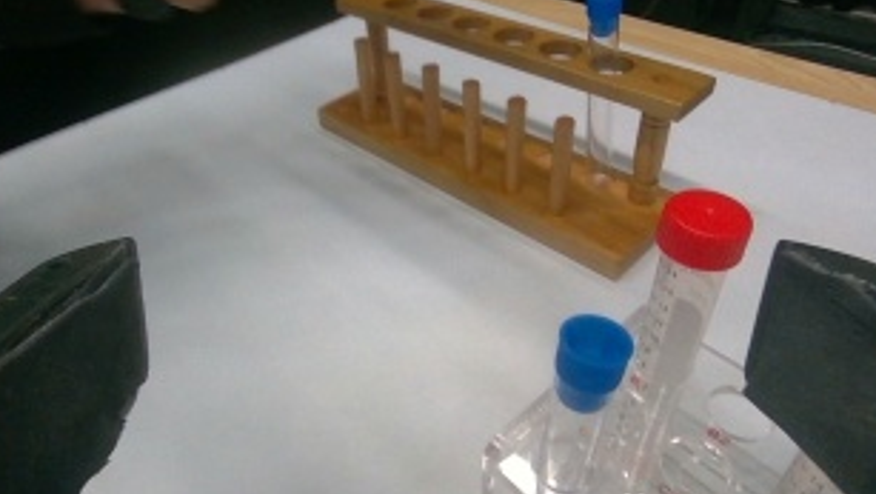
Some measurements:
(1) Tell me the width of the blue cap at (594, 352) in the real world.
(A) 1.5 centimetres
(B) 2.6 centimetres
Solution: A
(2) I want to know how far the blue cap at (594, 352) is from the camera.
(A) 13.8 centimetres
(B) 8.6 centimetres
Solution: A
